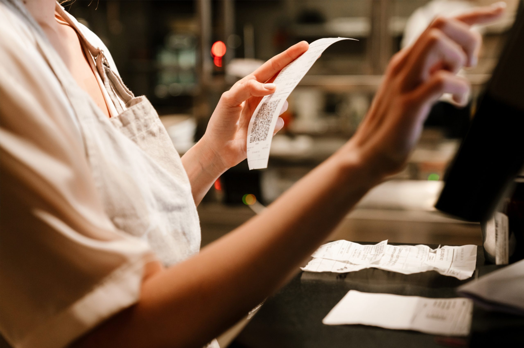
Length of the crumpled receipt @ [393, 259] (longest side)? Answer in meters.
0.208 m.

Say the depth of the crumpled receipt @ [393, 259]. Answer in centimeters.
82.4 cm.

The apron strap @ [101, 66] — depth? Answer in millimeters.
867 mm.

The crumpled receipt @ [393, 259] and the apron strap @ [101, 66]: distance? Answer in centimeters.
42.8 cm.

